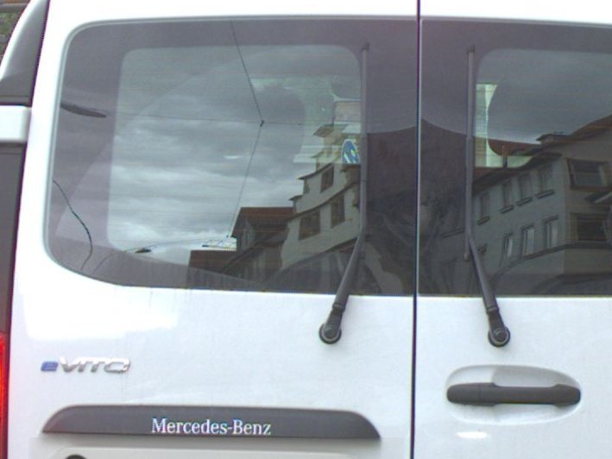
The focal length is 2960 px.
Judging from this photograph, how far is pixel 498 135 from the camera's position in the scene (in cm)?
548

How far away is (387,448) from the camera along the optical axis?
5.44 metres

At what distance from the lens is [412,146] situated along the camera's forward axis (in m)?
5.48

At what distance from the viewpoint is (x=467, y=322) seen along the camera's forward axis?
5.44 meters

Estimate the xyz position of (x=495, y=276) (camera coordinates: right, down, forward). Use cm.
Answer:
(35, 9, 541)

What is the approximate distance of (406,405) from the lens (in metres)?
5.42

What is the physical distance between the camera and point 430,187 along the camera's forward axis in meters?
5.40

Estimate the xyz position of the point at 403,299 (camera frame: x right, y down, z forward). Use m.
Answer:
(0.18, 0.13, 5.45)

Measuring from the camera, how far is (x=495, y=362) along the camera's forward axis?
5417 millimetres

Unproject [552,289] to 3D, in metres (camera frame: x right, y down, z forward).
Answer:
(0.46, 0.11, 5.54)

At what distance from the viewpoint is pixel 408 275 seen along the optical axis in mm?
5445

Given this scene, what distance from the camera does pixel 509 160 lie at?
5.48 meters
